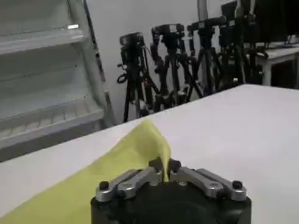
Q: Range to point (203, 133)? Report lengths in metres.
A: About 0.43 metres
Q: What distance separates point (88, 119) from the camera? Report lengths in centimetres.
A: About 93 centimetres
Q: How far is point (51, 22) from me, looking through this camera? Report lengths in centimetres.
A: About 118 centimetres
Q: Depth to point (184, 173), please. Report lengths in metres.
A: About 0.17 metres
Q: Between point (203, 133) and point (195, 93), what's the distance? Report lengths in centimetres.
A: About 107 centimetres
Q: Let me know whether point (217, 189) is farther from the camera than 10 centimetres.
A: Yes
